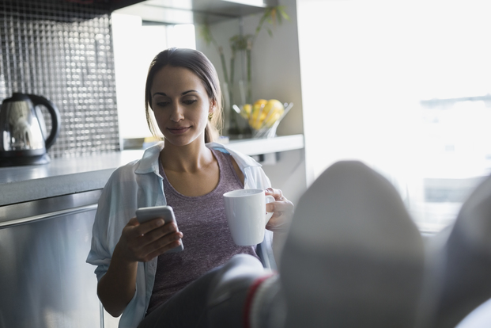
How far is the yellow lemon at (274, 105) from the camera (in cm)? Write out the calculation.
Edges: (263, 108), (284, 108)
True size ≈ 8.7 cm
Size in the image = 284 - 263 = 21 px
Focal length ≈ 470 px
Depth = focal length * true size / size in the image = 470 * 8.7 / 21 = 194.7 cm
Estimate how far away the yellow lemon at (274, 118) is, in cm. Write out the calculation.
Edges: (279, 111), (267, 127)
True size ≈ 8.4 cm
Size in the image = sqrt((279 - 267)^2 + (127 - 111)^2) = 20 px
Depth = focal length * true size / size in the image = 470 * 8.4 / 20 = 197.4 cm
